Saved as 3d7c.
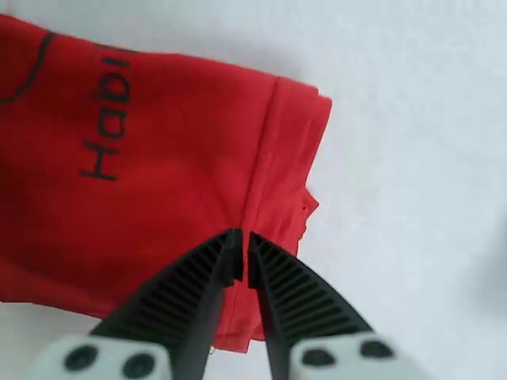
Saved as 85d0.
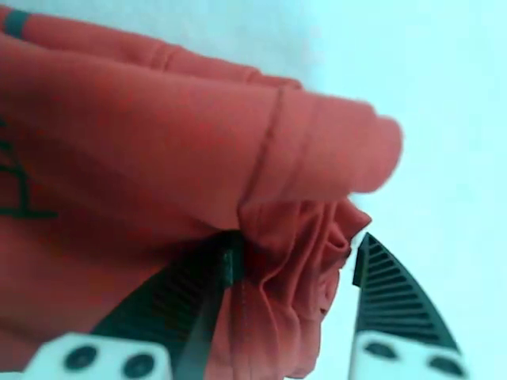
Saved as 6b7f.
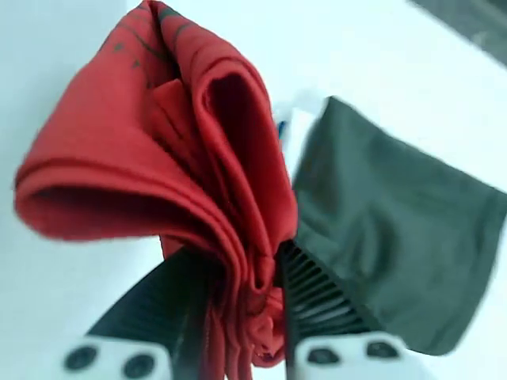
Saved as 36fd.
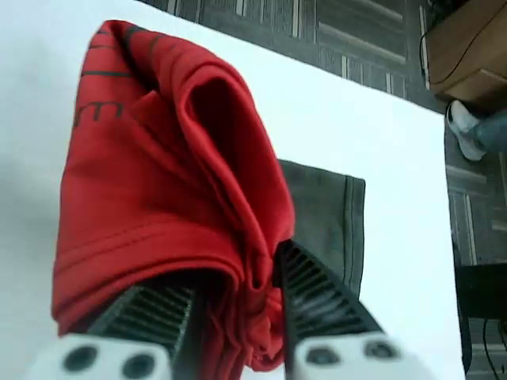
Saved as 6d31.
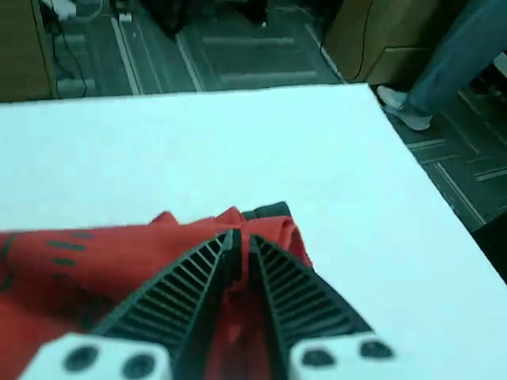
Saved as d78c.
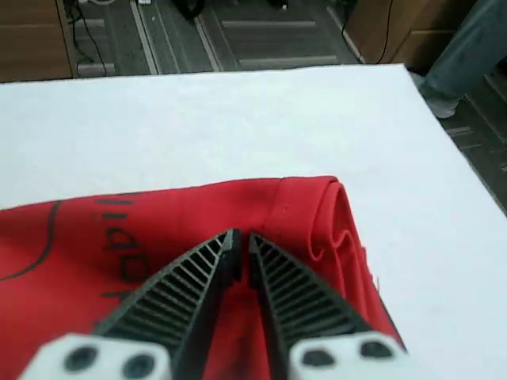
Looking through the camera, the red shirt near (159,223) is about 6.4 in away.
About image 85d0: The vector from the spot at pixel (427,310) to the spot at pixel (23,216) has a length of 4.9 in.
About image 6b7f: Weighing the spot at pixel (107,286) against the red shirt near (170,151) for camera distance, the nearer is the red shirt near (170,151).
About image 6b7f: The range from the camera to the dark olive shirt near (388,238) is 10.8 in.
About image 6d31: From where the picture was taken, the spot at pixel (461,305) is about 10.6 in away.
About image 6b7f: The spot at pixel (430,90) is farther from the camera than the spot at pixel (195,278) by 10.0 in.
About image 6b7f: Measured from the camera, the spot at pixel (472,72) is 14.8 in away.
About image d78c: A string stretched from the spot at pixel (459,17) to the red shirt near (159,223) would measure 65.2 in.
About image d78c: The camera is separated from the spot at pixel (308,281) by 4.1 in.
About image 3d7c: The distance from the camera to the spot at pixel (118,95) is 5.9 in.
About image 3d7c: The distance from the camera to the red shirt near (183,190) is 6.3 in.
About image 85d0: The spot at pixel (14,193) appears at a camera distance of 4.4 in.
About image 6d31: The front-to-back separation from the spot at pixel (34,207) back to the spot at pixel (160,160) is 1.7 in.
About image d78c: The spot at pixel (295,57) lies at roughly 61.1 in from the camera.
